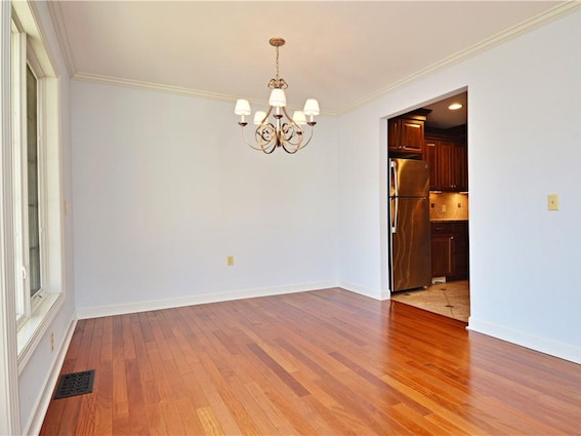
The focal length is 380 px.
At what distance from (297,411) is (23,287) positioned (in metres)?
1.70

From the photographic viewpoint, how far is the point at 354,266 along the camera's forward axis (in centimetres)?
509

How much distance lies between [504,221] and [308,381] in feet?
6.80

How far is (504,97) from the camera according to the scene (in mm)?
3047

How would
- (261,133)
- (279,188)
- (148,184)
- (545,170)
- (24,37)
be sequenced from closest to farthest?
(24,37) → (545,170) → (261,133) → (148,184) → (279,188)

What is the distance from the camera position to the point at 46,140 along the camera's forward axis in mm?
2991

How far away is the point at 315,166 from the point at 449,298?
8.06 ft

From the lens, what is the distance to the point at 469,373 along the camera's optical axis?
2.44 meters

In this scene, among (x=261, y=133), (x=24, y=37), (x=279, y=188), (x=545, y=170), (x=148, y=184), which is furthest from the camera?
(x=279, y=188)

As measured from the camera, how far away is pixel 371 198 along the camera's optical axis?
15.5ft

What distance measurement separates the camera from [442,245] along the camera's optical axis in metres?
5.61

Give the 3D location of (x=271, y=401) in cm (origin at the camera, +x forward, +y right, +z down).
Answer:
(216, -11, 105)

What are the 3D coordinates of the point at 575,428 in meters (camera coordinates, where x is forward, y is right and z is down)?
(1.81, 1.41, 1.04)

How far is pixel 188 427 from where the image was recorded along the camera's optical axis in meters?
1.93

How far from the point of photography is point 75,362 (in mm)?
2803

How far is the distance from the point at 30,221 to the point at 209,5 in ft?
6.19

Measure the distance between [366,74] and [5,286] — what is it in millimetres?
3506

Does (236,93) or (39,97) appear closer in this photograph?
(39,97)

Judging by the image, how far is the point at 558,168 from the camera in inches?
106

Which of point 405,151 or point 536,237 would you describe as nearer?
point 536,237

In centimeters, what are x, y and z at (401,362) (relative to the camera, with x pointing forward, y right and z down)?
(266, 79, 103)

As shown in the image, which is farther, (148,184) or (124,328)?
(148,184)

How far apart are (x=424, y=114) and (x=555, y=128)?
94.2 inches
